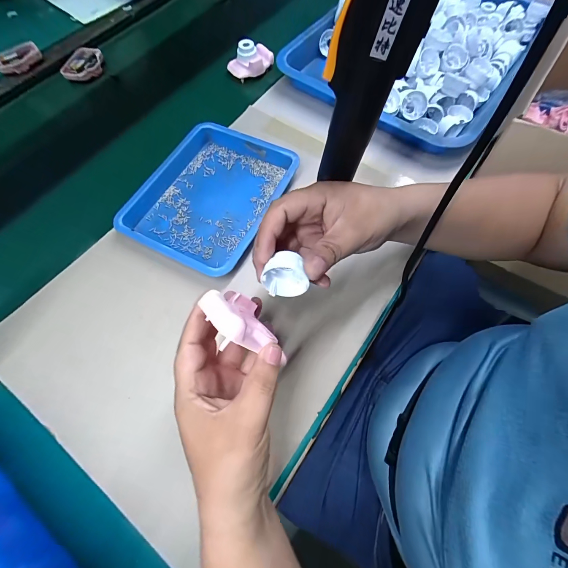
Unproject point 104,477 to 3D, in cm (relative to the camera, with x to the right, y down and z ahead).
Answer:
(-17.0, 18.3, 26.4)

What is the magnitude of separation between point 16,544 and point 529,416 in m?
0.40

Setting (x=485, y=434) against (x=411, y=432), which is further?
(x=411, y=432)

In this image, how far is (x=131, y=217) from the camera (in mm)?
374

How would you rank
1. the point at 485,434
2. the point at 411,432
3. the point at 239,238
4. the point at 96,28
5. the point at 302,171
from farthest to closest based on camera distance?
the point at 96,28
the point at 302,171
the point at 239,238
the point at 411,432
the point at 485,434

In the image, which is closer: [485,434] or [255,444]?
[255,444]

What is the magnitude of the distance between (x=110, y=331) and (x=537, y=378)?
1.357ft

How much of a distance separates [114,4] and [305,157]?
61.8 centimetres

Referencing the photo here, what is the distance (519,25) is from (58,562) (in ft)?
3.10

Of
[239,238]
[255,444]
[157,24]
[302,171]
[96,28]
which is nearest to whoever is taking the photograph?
[255,444]

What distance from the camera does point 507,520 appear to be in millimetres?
165

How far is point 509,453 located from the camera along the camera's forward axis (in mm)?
190

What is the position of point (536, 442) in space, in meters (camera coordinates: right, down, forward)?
(0.164, 0.103, 0.181)

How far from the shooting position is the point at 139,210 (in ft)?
1.25

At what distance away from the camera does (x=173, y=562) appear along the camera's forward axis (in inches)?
9.43

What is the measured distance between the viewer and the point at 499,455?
19.4 cm

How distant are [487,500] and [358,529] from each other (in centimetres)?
24.3

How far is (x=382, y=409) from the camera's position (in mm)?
368

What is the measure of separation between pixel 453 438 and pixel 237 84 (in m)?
0.63

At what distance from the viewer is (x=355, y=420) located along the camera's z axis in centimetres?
39.3

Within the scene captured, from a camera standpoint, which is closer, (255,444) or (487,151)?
(255,444)

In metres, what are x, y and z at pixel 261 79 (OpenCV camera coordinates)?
(-0.042, -0.383, 0.523)

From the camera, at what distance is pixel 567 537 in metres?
0.14
